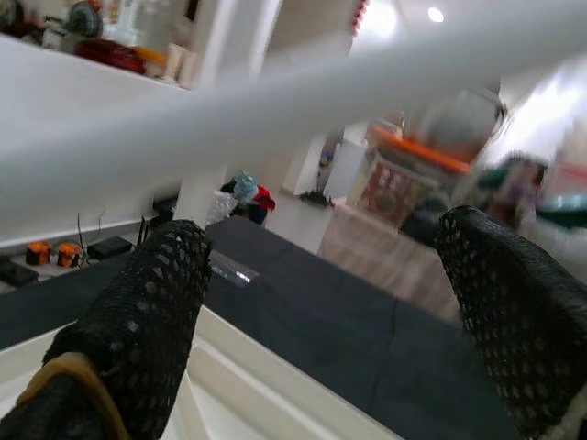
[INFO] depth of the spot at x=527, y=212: 96.9 centimeters
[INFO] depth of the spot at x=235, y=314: 46.7 centimeters
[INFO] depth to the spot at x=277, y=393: 35.8 centimeters
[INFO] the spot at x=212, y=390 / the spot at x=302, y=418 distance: 8.8 centimeters
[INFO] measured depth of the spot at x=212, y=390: 33.2 centimeters
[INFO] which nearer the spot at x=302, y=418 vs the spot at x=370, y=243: The spot at x=302, y=418
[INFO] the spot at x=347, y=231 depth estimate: 116.7 centimeters
